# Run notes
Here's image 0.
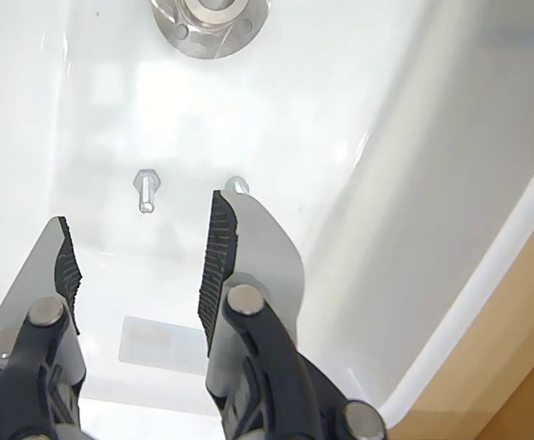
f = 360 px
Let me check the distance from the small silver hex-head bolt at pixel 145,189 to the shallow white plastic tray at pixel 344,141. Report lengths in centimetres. around 11.5 centimeters
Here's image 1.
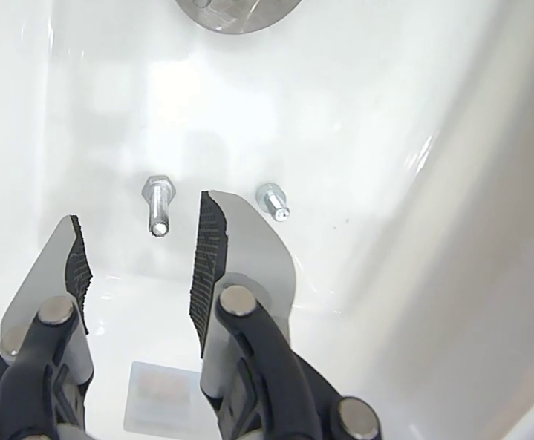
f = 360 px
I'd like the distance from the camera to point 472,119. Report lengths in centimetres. around 17.8 centimeters
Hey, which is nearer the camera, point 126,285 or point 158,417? point 158,417
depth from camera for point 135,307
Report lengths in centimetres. around 18.5 centimeters
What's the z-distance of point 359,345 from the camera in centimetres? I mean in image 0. around 20.2 centimeters
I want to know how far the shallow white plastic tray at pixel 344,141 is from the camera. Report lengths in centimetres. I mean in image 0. around 21.7 centimeters
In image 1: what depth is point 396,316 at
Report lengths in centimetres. around 21.6 centimeters
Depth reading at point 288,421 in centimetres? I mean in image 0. around 6.6 centimeters
